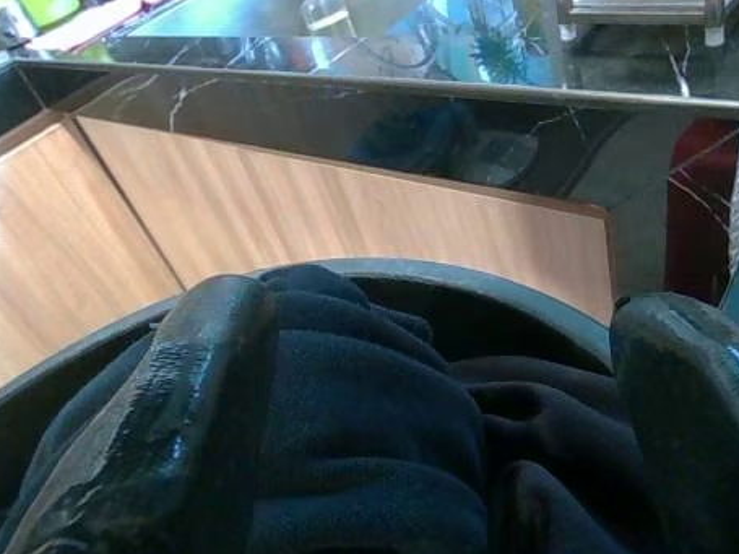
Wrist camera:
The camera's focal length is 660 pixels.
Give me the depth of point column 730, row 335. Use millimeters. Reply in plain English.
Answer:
The camera is 78 mm from point column 730, row 335.
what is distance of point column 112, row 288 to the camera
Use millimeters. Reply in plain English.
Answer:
Close to 1290 mm.
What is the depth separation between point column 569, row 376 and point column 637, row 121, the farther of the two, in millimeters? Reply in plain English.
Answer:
Depth difference is 257 mm.
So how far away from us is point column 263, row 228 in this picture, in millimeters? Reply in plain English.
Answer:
Around 950 mm.
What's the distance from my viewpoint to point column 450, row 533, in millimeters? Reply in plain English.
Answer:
114 mm, roughly.
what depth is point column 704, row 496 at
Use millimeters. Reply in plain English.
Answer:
Somewhere near 75 mm.
